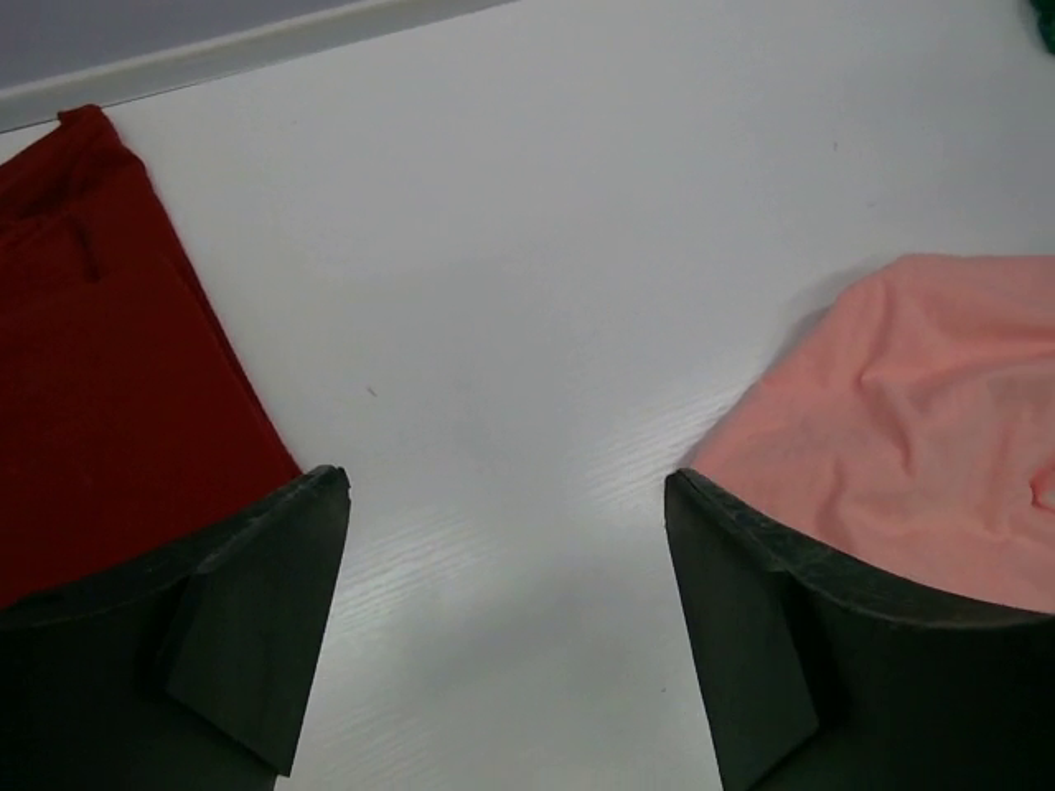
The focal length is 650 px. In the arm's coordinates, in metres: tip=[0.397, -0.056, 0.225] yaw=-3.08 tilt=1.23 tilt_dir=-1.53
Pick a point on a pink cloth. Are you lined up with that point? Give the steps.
Pink cloth: at (895, 440)
Where the gripper would land if lowered straight down: (493, 566)
Offset right in the picture: about 0.231 m
Offset up in the picture: about 0.069 m
Picture right, in the arm's axes = (cos(yaw), sin(yaw)) = (cos(-3.08), sin(-3.08)) = (-0.998, -0.062)
Picture up, in the arm's axes = (-sin(yaw), cos(yaw)) = (0.062, -0.998)
Move = offset right * picture right + offset up * picture up = 0.231 * (-0.998, -0.062) + 0.069 * (0.062, -0.998) = (-0.226, -0.083) m
Goal = tip + move = (0.397, -0.056) + (-0.226, -0.083) = (0.171, -0.139) m
Distance to move = sqrt((-0.226)^2 + (-0.083)^2) = 0.241 m
Lined up (within 0.02 m)? 0.241 >= 0.02, so no
